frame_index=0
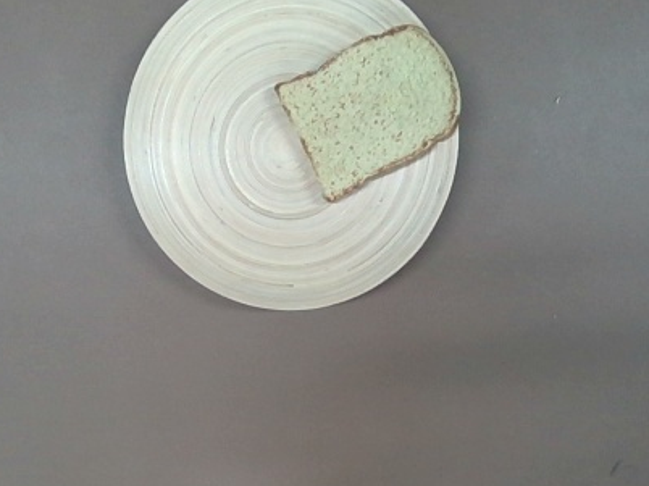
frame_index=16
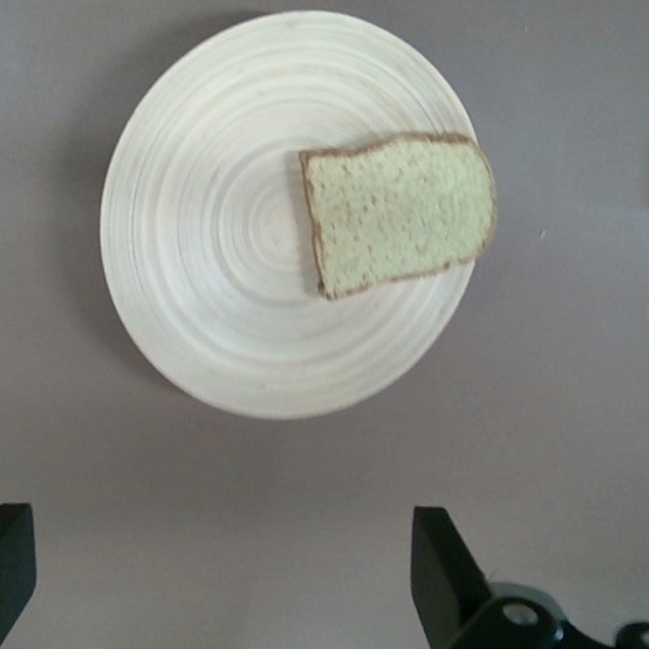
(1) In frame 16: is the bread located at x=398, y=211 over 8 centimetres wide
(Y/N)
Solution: Y.
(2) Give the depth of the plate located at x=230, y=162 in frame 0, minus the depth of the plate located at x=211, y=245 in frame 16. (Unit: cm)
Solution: 10.8 centimetres.
